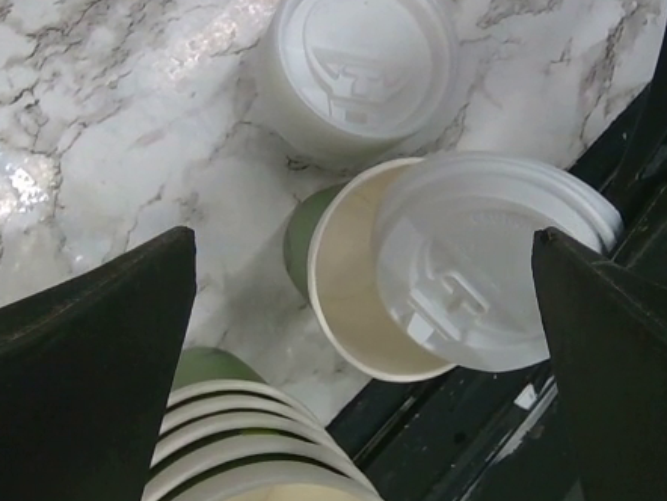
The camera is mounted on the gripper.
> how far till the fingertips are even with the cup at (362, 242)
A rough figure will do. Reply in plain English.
In the pointing direction, the distance still to close between the jaws and the cup at (362, 242) is 5 cm.
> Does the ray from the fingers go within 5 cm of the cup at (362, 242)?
No
